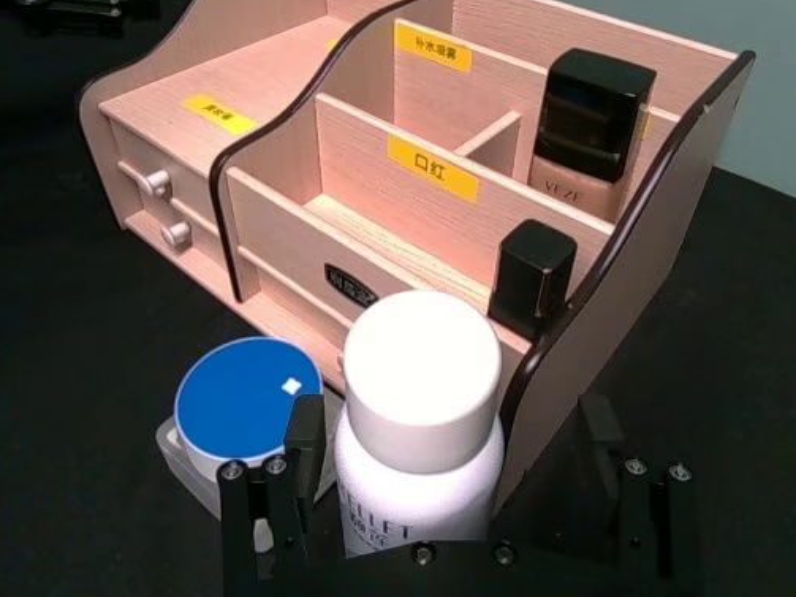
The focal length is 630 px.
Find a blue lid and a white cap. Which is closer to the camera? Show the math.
Blue lid: pixel (238, 395), depth: about 22.8 cm
White cap: pixel (423, 360), depth: about 13.6 cm
Depths: 13.6 < 22.8
Answer: white cap
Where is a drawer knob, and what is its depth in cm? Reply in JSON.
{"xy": [178, 233], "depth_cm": 34.1}
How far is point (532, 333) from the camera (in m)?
0.206
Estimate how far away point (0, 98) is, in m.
0.493
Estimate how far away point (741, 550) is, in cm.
24.3
